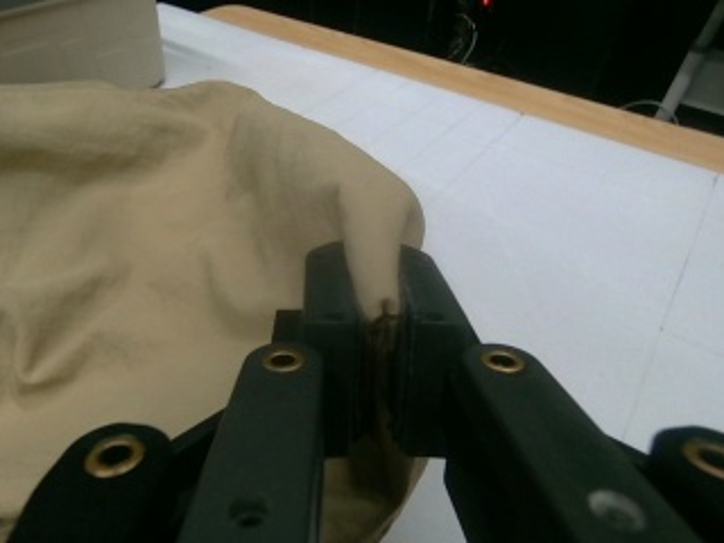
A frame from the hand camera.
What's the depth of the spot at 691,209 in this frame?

0.281m or so.

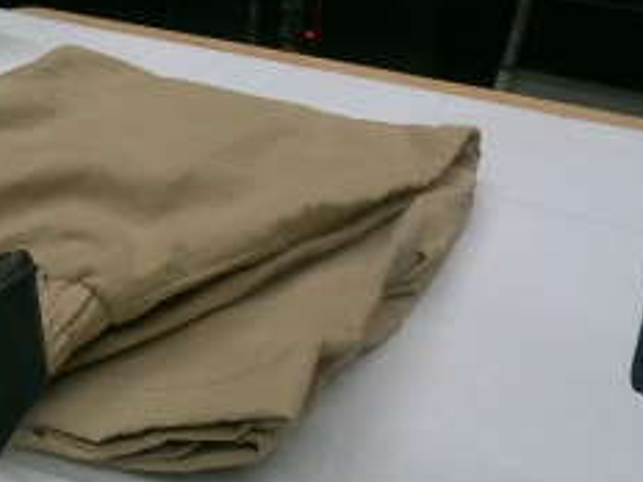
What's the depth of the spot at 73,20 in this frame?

0.597m or so.

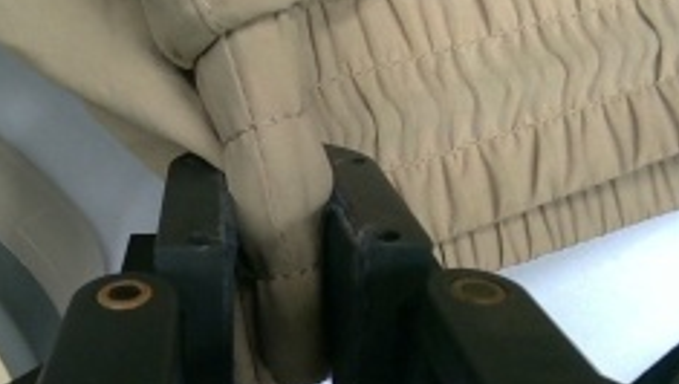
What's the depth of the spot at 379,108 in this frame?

0.144m or so.

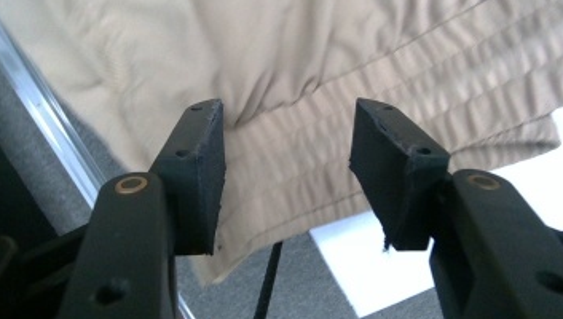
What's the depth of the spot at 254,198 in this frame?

0.212m or so.

